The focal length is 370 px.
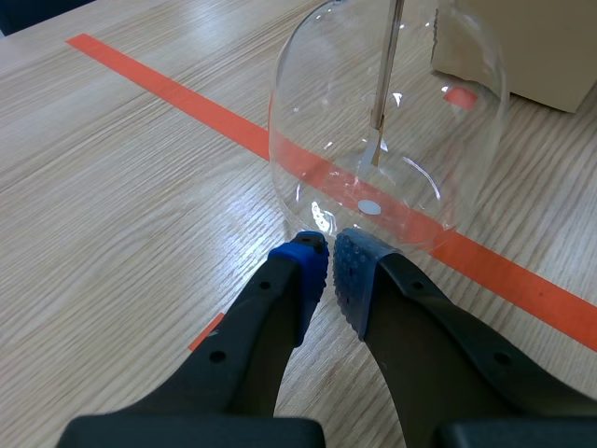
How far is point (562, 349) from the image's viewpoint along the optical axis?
0.142 m

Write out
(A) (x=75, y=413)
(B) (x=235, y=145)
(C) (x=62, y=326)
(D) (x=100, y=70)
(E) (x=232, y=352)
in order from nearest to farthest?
1. (E) (x=232, y=352)
2. (A) (x=75, y=413)
3. (C) (x=62, y=326)
4. (B) (x=235, y=145)
5. (D) (x=100, y=70)

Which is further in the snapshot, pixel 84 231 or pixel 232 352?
pixel 84 231

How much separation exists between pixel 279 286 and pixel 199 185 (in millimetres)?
119

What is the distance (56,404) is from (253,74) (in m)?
0.237

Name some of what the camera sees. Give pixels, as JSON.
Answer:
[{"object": "glass", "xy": [388, 122]}, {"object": "rod", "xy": [385, 84]}]

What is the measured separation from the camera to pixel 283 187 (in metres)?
0.199

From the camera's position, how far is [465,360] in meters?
0.081

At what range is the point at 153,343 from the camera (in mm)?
153

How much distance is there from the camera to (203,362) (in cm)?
8.0

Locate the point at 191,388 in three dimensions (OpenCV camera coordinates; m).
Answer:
(-0.022, 0.032, 0.073)

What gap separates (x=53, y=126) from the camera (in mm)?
251

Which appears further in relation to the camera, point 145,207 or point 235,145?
point 235,145

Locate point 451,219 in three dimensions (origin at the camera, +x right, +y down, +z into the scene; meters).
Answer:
(0.074, -0.006, 0.181)

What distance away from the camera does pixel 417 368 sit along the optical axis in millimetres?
103

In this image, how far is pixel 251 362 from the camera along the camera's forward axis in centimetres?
8.1

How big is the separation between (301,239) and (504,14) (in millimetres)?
190

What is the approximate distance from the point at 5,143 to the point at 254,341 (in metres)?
0.258
